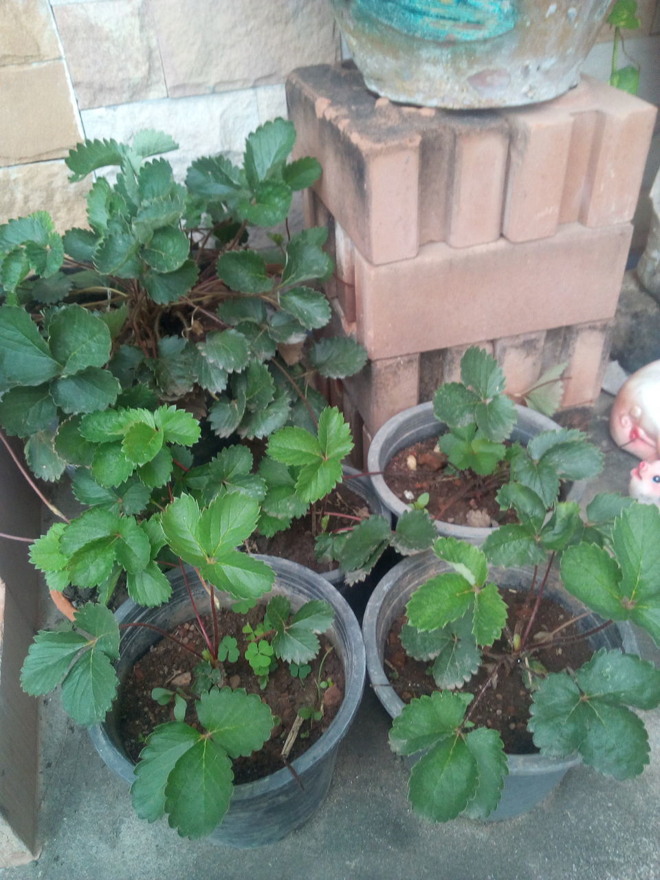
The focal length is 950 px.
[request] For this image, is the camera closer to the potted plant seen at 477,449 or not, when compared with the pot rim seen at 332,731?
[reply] No
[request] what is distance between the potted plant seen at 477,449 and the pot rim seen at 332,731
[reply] roughly 28.7 centimetres
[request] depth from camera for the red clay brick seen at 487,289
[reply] That's 91.4 centimetres.
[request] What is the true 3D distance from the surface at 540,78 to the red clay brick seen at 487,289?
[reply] The distance is about 19.7 centimetres.
